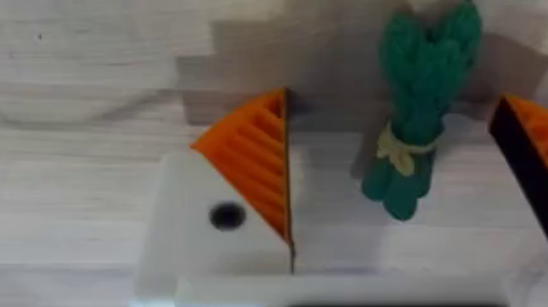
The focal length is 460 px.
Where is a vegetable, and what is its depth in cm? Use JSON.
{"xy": [420, 107], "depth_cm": 17.0}
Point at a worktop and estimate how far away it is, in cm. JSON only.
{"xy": [69, 0], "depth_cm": 16.4}
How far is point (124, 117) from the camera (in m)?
0.193
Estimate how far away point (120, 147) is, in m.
0.203
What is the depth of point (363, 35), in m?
0.173
